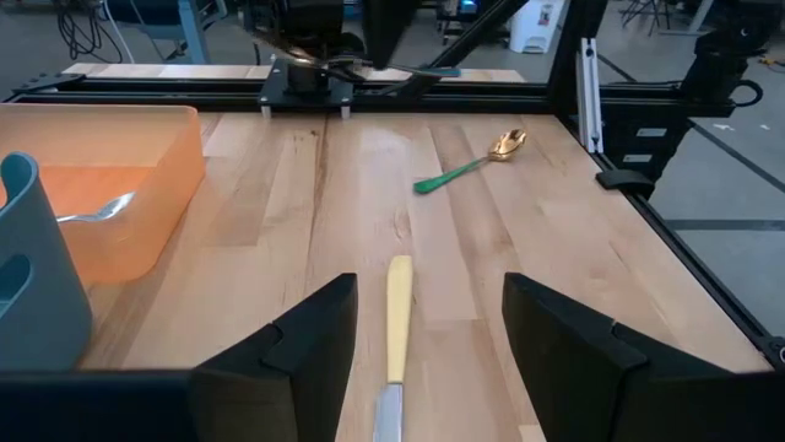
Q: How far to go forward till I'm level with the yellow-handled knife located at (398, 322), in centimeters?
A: 14.9 cm
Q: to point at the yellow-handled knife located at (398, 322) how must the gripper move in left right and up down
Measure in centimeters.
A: 0.9 cm to the left, 10.8 cm down
